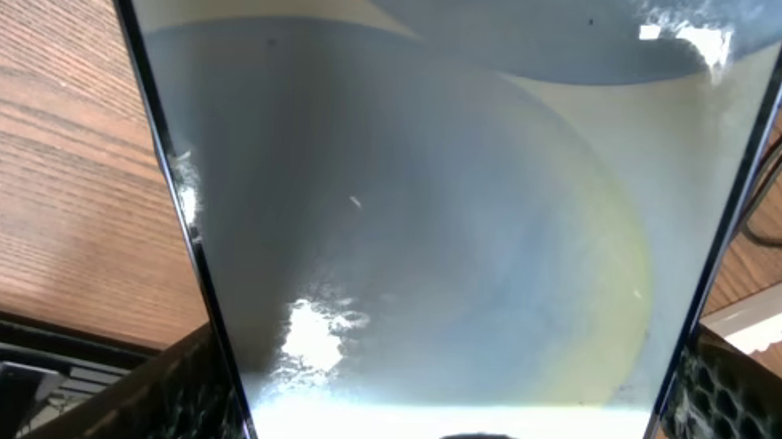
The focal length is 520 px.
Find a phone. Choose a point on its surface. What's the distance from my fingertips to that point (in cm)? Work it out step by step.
Where the fingertips would meet: pixel (461, 345), depth ≈ 9.5 cm
Phone: pixel (462, 58), depth ≈ 6.0 cm
Forward = object depth − fingertip depth = 6.0 − 9.5 = -3.5 cm
Right of the fingertips ≈ 0.1 cm
Down from the fingertips ≈ -4.6 cm
Total distance = √(forward² + right² + down²) = √((-3.5)² + 0.1² + (-4.6)²) = 5.8 cm
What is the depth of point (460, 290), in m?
0.077
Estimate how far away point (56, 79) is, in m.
0.219
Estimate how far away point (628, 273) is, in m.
0.076
